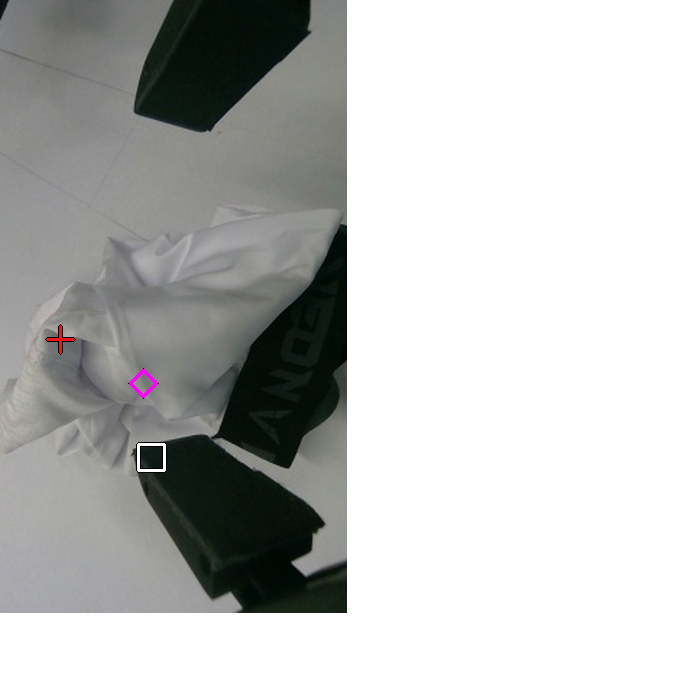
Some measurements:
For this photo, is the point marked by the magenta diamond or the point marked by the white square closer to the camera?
point marked by the white square
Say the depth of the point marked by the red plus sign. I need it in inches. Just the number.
4
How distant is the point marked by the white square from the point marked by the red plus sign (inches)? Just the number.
2
